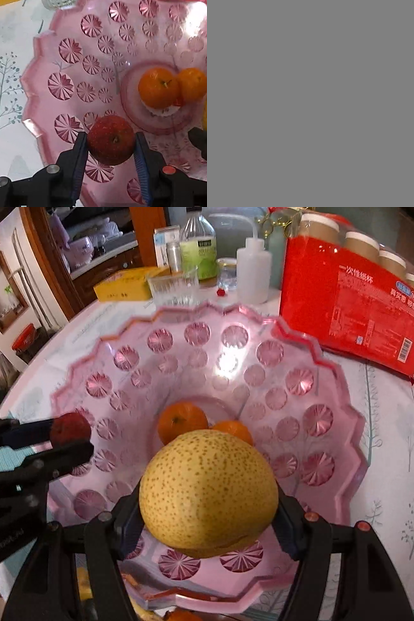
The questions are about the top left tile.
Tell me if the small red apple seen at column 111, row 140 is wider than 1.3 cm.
yes
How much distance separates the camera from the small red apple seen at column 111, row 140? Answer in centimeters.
10.0
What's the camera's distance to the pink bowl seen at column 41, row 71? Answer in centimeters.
15.2
